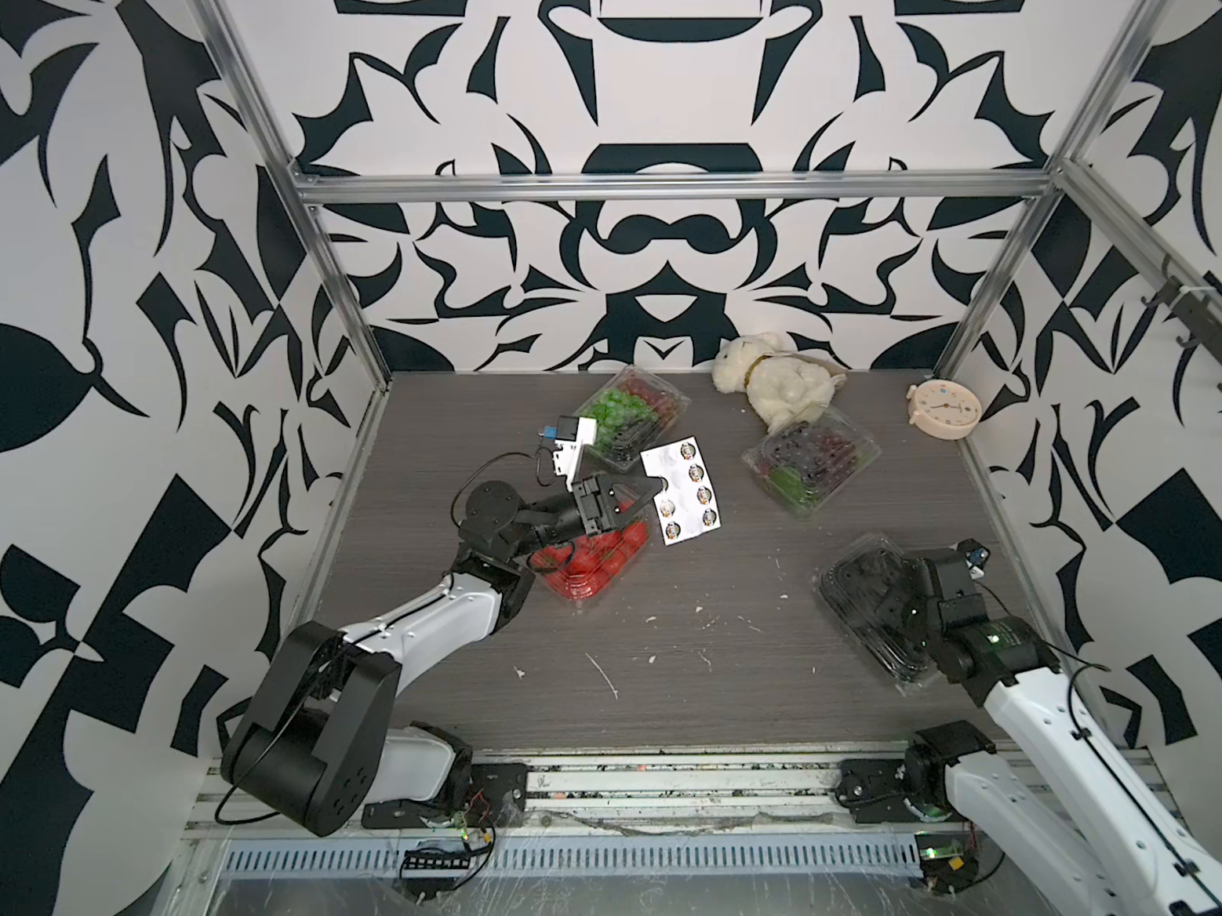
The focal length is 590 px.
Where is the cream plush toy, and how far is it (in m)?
(786, 383), 1.063 m
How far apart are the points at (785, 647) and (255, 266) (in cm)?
96.5
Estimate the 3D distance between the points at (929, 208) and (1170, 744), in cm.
83.1
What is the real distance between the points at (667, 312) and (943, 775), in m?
0.843
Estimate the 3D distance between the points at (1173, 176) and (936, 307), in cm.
41.7
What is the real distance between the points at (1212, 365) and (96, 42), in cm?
124.7
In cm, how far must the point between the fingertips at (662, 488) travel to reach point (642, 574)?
28.8
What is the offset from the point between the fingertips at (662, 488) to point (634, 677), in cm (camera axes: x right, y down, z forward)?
-3.4, 28.5, 14.3
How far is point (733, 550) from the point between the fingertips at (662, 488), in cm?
32.2
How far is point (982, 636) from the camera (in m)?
0.565
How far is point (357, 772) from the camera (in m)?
0.437
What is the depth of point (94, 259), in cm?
60.6
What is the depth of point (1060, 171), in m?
0.911
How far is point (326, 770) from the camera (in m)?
0.423
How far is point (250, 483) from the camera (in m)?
0.871
